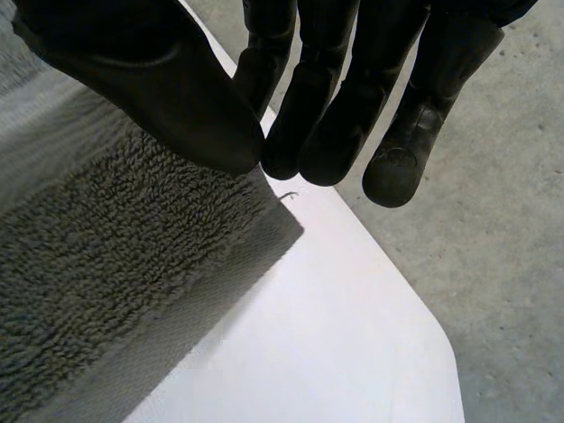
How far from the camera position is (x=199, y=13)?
1.716 feet

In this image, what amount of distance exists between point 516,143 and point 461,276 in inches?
7.53

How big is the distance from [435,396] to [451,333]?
0.612 feet

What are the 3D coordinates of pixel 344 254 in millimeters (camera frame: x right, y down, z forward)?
(70, 49, 404)

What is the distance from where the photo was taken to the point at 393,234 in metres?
0.521

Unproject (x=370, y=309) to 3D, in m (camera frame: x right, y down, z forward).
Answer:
(0.091, 0.102, 0.369)

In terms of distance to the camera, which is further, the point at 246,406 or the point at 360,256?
the point at 360,256

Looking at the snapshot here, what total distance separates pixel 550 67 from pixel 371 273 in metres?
0.313

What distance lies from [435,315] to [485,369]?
10.8 cm

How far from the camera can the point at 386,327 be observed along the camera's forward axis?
373mm

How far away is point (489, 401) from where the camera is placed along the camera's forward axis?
21.39 inches

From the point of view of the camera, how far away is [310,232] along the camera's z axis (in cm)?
37.2

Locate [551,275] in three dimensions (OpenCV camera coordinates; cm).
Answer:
(35.2, 8.4, 46.5)

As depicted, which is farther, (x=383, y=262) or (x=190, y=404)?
(x=383, y=262)

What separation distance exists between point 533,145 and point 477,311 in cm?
23.9

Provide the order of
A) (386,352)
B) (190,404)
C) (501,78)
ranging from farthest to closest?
1. (501,78)
2. (386,352)
3. (190,404)

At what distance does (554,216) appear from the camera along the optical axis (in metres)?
0.445

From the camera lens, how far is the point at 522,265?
0.474 metres

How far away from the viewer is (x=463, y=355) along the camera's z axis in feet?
1.760

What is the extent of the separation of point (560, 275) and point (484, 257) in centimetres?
9.1

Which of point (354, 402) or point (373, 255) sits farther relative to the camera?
point (373, 255)

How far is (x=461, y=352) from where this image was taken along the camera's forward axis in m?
0.536

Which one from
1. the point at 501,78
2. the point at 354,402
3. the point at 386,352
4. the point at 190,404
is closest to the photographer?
the point at 190,404
